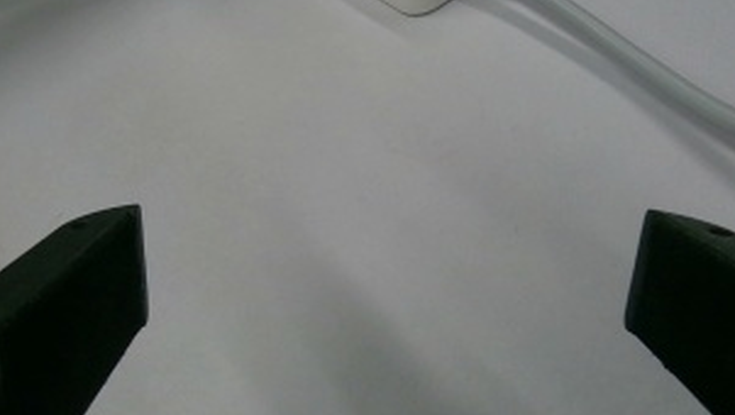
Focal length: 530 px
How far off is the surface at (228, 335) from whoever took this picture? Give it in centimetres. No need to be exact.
about 17 centimetres
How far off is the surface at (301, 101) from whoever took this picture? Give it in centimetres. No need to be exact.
about 23 centimetres
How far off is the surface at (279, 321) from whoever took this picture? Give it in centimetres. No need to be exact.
about 17 centimetres
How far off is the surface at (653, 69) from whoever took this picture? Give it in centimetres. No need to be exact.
about 19 centimetres
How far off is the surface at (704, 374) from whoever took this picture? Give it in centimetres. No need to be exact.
about 8 centimetres
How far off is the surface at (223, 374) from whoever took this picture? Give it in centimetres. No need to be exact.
about 17 centimetres
